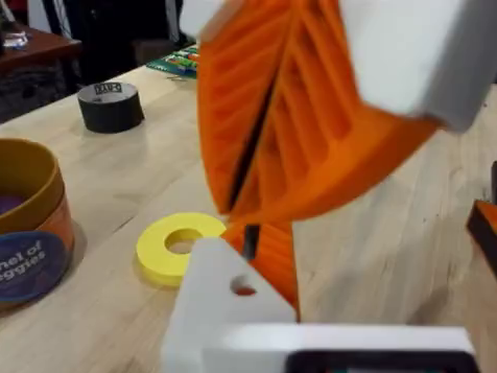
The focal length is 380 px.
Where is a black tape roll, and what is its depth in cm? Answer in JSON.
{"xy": [110, 105], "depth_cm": 54.9}
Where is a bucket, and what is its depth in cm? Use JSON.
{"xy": [8, 230], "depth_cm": 27.4}
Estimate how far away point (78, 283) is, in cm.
34.3
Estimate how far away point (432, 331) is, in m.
0.085
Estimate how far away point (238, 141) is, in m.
0.132
